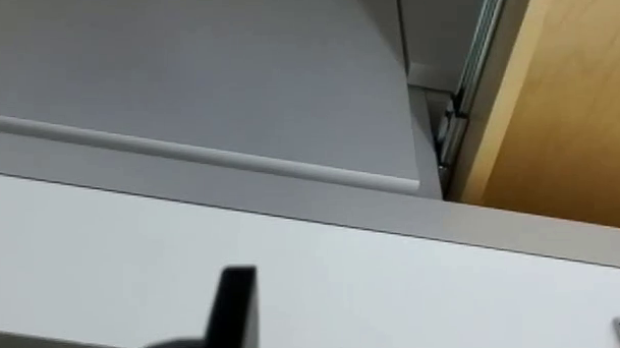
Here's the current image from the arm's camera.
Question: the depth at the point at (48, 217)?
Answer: Its depth is about 41.4 cm.

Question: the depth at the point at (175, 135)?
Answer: Its depth is about 45.7 cm.

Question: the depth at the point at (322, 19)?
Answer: Its depth is about 63.8 cm.

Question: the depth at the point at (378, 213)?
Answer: Its depth is about 42.1 cm.

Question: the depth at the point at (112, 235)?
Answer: Its depth is about 41.8 cm.

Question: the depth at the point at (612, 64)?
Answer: Its depth is about 51.6 cm.

